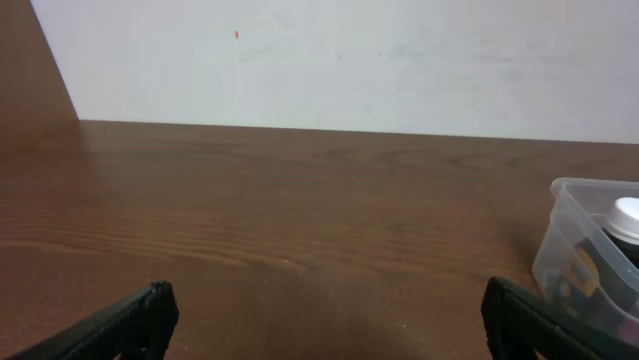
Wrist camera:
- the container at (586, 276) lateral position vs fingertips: Right by 19.5cm
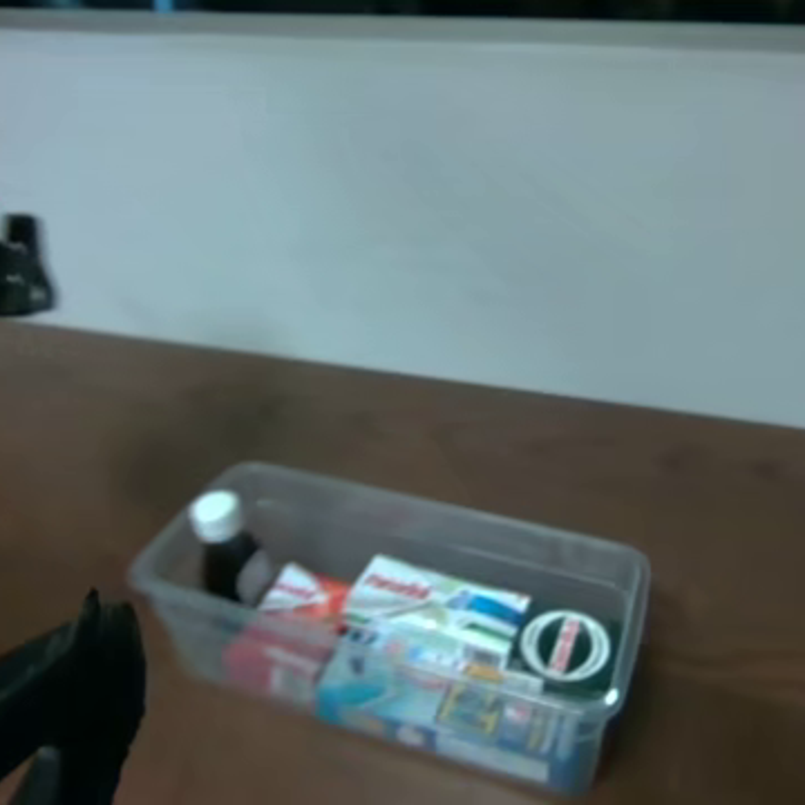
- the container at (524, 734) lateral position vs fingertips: Right by 1.2cm
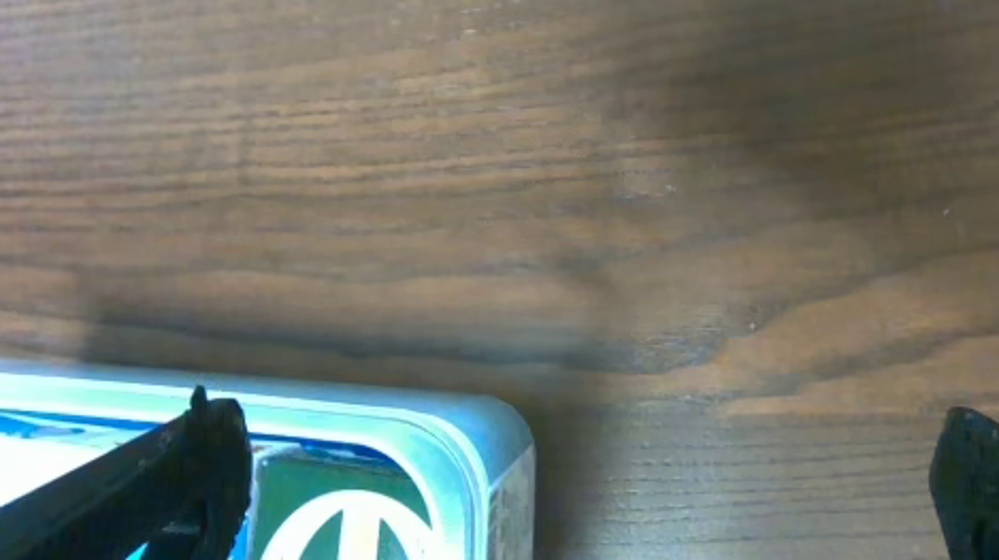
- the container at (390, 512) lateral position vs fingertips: Left by 5.0cm
